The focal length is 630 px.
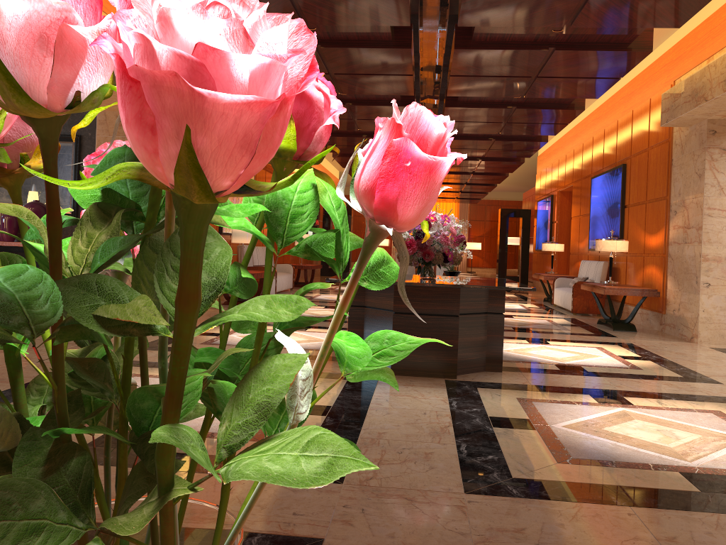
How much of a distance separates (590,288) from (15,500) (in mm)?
9527

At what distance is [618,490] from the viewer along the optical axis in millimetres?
2695

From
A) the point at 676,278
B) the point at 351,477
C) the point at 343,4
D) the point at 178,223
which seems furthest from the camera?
the point at 676,278

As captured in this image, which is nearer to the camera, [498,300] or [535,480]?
[535,480]

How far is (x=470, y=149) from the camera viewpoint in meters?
13.9

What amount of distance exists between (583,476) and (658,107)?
7.75m

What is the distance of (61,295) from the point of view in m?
0.23

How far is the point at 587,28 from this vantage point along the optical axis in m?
6.56

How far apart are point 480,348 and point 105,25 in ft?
17.0

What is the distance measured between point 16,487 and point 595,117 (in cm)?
1361

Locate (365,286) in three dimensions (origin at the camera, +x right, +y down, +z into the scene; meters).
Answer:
(0.00, 0.02, 0.38)

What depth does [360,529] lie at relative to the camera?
221cm

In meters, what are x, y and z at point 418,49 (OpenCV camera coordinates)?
(0.88, -3.12, 9.92)

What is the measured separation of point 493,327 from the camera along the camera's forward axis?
5271 millimetres

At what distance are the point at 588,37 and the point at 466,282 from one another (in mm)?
3490

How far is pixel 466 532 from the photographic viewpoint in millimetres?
2224

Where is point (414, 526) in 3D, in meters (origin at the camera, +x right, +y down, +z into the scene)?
(0.18, 1.00, 2.25)

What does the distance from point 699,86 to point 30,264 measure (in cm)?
797

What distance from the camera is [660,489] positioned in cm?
272

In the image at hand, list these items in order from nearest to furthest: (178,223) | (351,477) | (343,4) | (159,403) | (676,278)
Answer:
(159,403) < (178,223) < (351,477) < (343,4) < (676,278)

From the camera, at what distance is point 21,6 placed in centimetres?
22

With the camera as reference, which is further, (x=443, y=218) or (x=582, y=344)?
(x=582, y=344)
